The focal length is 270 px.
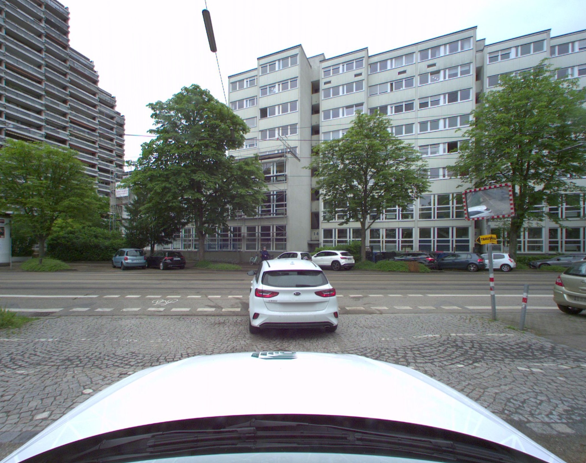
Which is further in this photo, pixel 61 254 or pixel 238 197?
pixel 61 254

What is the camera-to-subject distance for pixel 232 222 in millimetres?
31898

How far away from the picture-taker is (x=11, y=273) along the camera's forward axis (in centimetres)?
1595

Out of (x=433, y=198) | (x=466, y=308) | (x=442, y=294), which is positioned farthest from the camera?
(x=433, y=198)

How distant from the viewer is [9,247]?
66.1ft

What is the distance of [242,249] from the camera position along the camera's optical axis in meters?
31.3

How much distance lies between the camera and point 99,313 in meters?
6.76

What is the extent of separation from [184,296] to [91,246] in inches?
885

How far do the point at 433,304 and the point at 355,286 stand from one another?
3653 mm

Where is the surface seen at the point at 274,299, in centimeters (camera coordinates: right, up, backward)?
(-35, -124, -495)

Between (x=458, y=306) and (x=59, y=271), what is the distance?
75.7ft

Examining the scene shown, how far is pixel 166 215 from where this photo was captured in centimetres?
2528

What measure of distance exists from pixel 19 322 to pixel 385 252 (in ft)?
110

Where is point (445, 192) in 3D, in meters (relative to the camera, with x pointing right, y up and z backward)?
(16.91, 4.29, -32.60)

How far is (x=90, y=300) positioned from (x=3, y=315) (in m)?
2.68

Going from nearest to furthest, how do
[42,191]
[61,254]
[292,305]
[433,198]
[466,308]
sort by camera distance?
[292,305] → [466,308] → [42,191] → [61,254] → [433,198]

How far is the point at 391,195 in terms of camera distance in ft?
81.1

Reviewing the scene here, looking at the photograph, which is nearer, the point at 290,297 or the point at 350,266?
the point at 290,297

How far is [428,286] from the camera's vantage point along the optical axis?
12.3 m

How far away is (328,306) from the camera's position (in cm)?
511

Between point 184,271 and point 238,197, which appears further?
point 238,197

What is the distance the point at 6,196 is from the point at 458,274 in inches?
1325

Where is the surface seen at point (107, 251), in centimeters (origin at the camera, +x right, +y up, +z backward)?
(-1808, -188, -2502)
